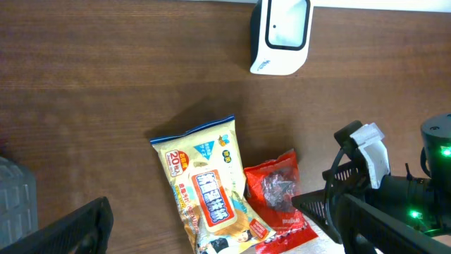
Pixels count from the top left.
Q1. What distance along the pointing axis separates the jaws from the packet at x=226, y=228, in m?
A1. 0.168 m

